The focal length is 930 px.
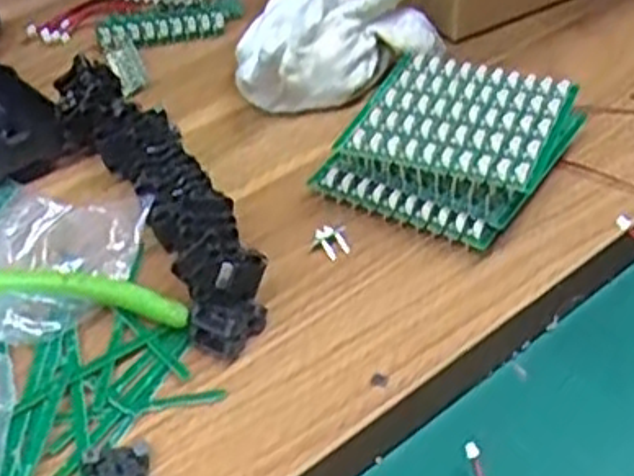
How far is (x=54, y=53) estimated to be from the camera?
1.641ft

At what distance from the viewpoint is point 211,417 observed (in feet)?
1.04

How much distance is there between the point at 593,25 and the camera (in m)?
0.49

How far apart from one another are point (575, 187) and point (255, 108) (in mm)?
157

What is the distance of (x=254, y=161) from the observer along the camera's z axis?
423 mm

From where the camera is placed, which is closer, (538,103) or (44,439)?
(44,439)

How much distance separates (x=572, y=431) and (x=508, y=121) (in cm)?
12.7

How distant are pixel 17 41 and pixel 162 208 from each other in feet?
0.66

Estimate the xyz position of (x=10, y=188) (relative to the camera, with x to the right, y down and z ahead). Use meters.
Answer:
(-0.128, -0.021, 0.399)

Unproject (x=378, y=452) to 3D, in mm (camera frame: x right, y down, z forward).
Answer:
(21, 74, 320)

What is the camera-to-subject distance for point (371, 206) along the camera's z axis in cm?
38.1

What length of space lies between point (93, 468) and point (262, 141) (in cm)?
18.8

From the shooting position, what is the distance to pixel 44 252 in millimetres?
371

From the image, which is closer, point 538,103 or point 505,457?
point 505,457

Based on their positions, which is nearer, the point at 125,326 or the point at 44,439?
the point at 44,439

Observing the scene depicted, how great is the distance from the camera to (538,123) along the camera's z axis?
1.246ft

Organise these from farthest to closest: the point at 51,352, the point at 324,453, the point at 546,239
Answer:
1. the point at 546,239
2. the point at 51,352
3. the point at 324,453

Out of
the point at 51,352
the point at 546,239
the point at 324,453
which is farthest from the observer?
the point at 546,239

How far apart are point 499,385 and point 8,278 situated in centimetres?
18.7

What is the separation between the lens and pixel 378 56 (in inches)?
17.63

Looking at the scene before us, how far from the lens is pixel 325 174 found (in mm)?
390

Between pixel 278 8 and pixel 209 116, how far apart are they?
6.6 cm

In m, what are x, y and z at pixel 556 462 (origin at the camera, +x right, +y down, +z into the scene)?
(0.085, 0.079, 0.326)
